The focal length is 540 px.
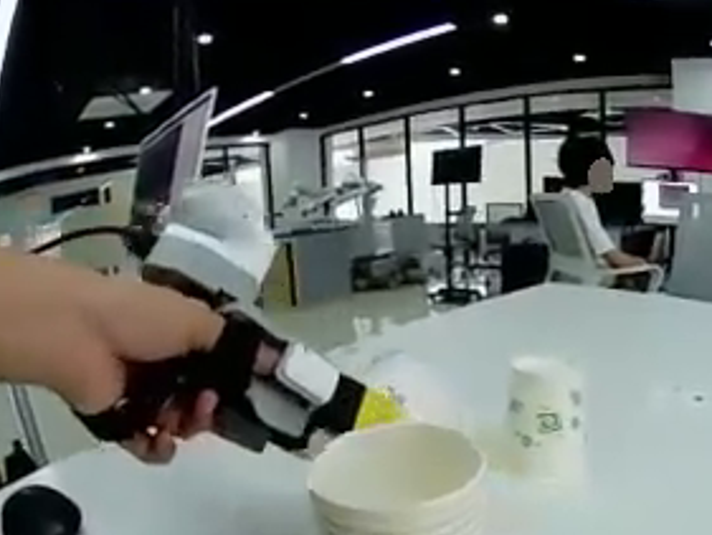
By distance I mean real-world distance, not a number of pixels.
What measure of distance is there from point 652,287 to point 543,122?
3755mm

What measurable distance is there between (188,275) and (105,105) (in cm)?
561.1

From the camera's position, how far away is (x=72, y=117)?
16.356 ft

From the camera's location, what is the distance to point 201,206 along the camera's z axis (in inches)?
11.11

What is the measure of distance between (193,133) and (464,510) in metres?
0.68

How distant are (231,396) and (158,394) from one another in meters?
0.04

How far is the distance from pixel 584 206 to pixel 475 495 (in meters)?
2.10

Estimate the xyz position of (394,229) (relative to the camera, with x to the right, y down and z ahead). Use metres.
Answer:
(0.368, -0.382, 5.372)

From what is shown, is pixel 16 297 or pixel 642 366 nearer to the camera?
pixel 16 297

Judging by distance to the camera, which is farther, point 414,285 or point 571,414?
point 414,285

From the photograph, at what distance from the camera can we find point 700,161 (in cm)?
250.6

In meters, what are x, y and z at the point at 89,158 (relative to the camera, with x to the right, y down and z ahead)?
(-3.161, -1.459, 5.745)

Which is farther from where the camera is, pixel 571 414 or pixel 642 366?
pixel 642 366

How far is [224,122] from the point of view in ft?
19.45

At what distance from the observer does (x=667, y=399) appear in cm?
47.4

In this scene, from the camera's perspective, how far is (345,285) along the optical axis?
208.86 inches

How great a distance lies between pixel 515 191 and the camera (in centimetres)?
538.5

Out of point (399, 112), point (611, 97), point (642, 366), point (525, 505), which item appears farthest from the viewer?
point (399, 112)

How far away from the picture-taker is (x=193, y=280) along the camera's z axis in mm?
266

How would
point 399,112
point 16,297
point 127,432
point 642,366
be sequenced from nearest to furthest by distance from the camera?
point 16,297 < point 127,432 < point 642,366 < point 399,112

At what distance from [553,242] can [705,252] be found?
969 millimetres

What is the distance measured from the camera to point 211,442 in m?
0.51

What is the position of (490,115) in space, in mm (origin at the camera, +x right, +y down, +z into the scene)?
(1345, -1689, 5507)
